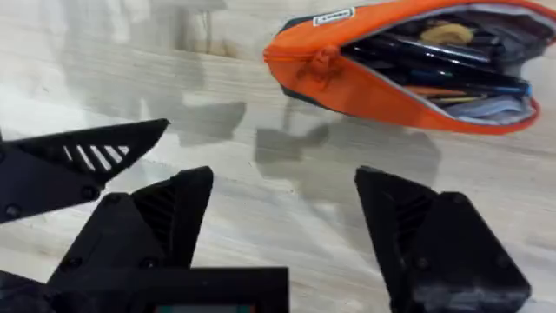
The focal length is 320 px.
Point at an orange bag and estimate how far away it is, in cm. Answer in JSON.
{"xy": [373, 83], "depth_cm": 24.0}
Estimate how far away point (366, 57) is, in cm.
29.5
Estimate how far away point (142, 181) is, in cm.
40.2
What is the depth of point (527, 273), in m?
0.330
